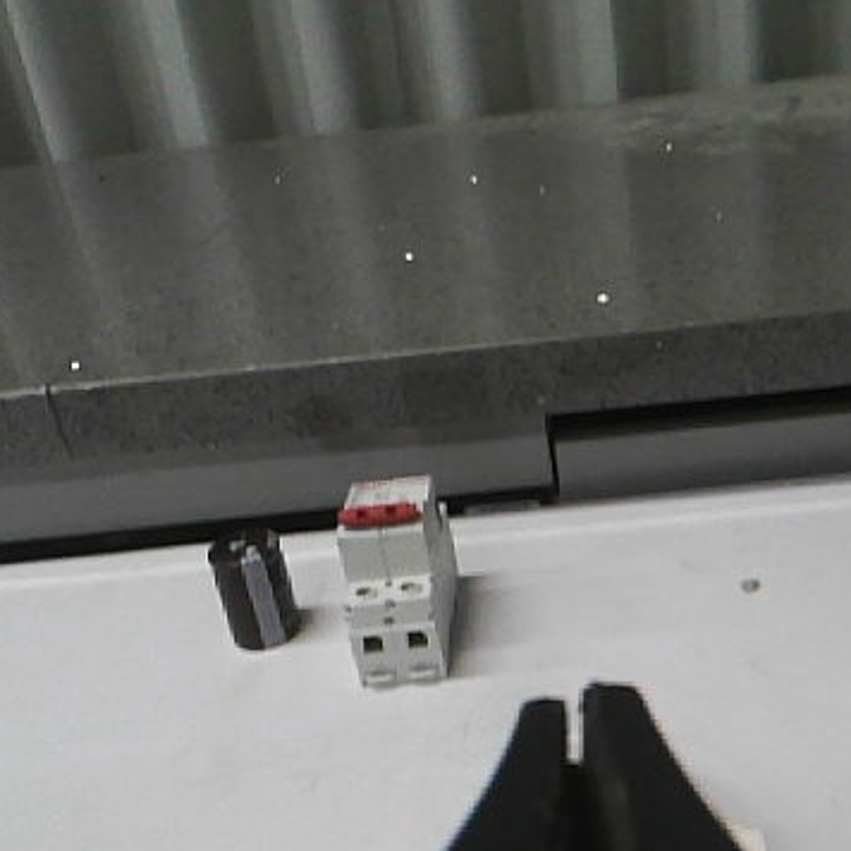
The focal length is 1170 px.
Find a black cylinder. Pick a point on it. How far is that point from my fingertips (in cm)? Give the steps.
Where the fingertips would meet: at (600, 785), depth ≈ 11.7 cm
Black cylinder: at (247, 560), depth ≈ 48.9 cm
Ahead = object depth - fingertip depth = 48.9 - 11.7 = 37.2 cm
Right of the fingertips ≈ -13.7 cm
Down from the fingertips ≈ 0.9 cm
Distance = √(ahead² + right² + down²) = √(37.2² + (-13.7)² + 0.9²) = 39.7 cm
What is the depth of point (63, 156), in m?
1.10
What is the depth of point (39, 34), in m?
1.05
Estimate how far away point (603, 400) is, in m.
0.55
